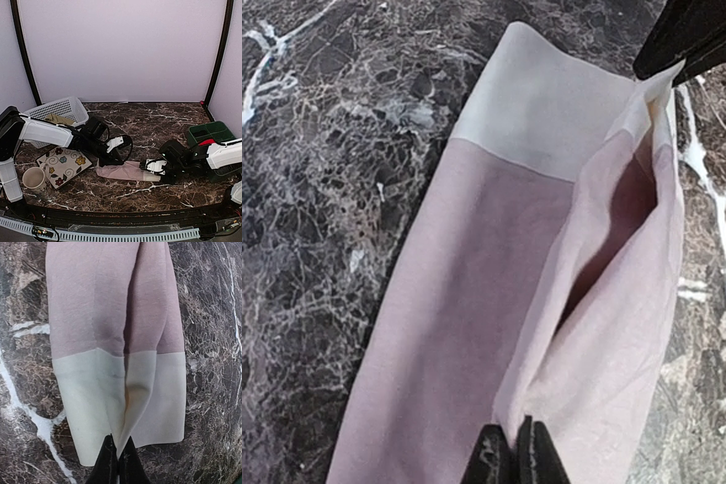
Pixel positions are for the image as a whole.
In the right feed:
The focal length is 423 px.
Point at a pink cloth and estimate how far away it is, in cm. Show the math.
Location: (492, 301)
Endpoints: (398, 257), (670, 334)
Size in pixels = sqrt((670 - 398)^2 + (334 - 257)^2) = 283 px
Real size: about 10.6 cm
Depth = focal length * real size / size in pixels = 423 * 10.6 / 283 = 15.8 cm
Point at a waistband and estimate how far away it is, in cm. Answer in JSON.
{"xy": [553, 102], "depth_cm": 19.1}
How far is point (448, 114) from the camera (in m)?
0.181
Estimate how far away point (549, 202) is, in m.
0.172
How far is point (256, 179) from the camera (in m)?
0.155
